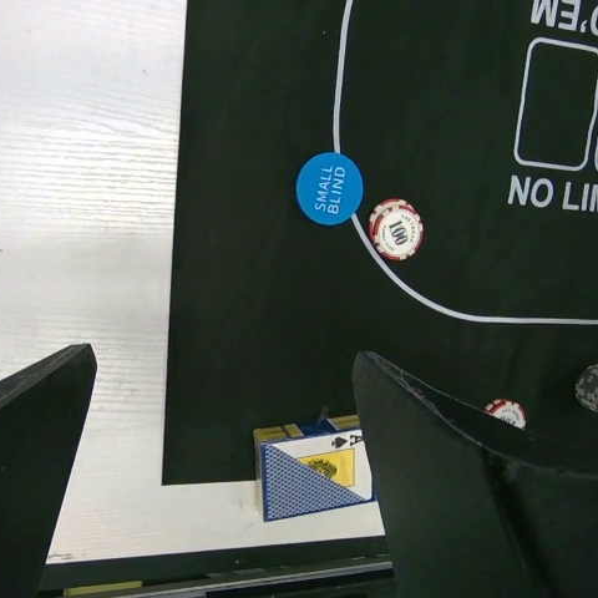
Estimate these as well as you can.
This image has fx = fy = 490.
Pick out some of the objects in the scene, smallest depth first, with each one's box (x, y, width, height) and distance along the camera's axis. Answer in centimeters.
blue small blind button: [297, 152, 66, 73]; 34.5 cm
red white poker chip: [369, 198, 55, 62]; 36.1 cm

